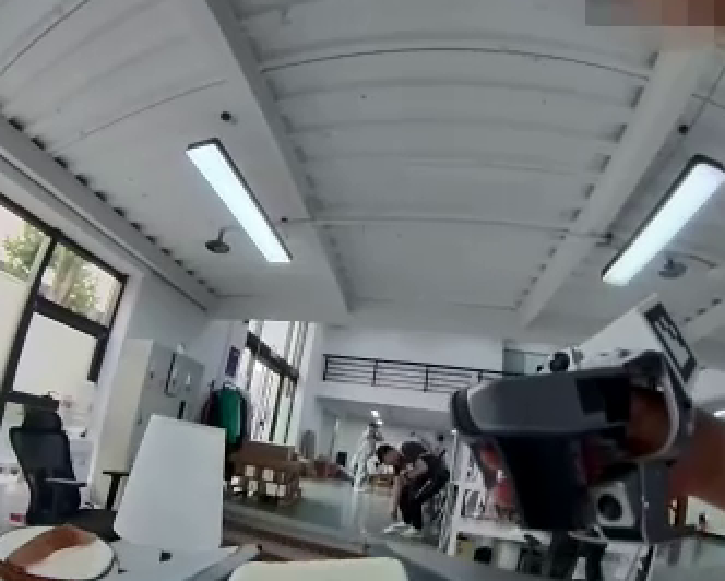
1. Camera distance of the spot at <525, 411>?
About 14.6 centimetres from the camera.
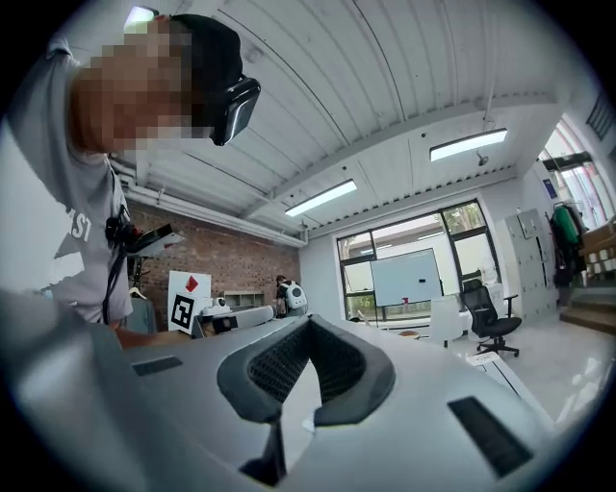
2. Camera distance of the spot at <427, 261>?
About 209.8 centimetres from the camera.
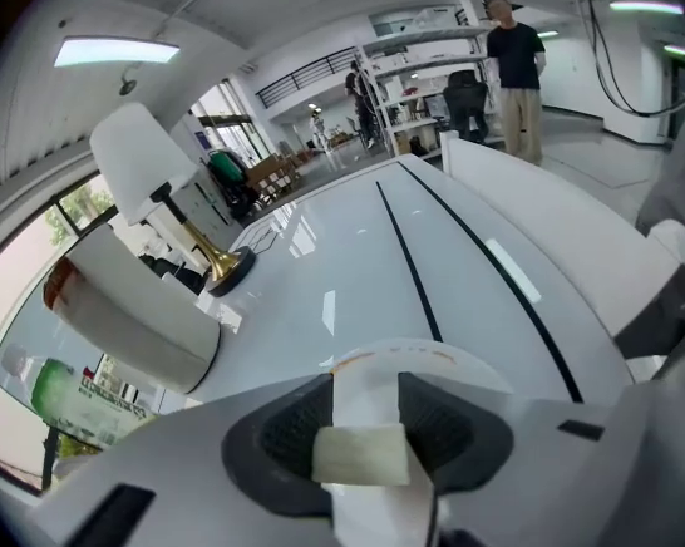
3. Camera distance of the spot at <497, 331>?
About 10.0 centimetres from the camera.
